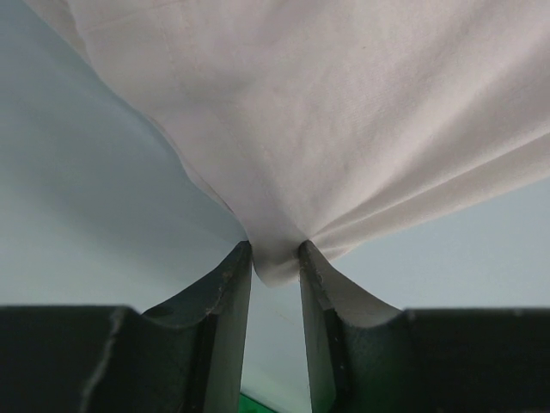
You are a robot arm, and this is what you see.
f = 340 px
Tell me the distance from the viewpoint to the surface at (524, 189). [cm] Leave out the unit.

13.0

Looking at this photo, what's the depth of the surface at (354, 16) in cm? Leave out the unit.

9.3

How far off is the surface at (253, 230) from whoever took this picture in cm? Leave out the unit.

14.3

Tell me the distance from the viewpoint to the surface at (181, 304). [cm] Leave out the unit.

8.0

Would you say the surface at (71, 204) or the surface at (50, 17) is farther from the camera?

surface at (71, 204)

Let me check the distance from the surface at (71, 204) to the surface at (181, 304). [cm] Leave out the unit.

9.9

Can you tell how far the surface at (473, 277) is from the camera in cm? Leave out the unit.

16.3

For the log: distance between the surface at (253, 230) and the surface at (50, 17) in cm? Leave out the unit.

9.7

